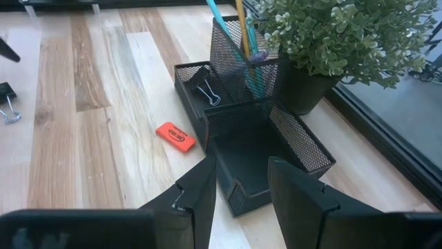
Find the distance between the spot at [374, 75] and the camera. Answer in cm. 23.0 cm
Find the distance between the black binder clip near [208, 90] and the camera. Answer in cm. 32.1 cm
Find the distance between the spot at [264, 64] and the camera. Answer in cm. 24.0 cm
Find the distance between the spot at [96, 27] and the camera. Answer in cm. 40.8 cm
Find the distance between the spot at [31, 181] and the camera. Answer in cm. 21.4 cm
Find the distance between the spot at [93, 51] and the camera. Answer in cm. 36.1 cm
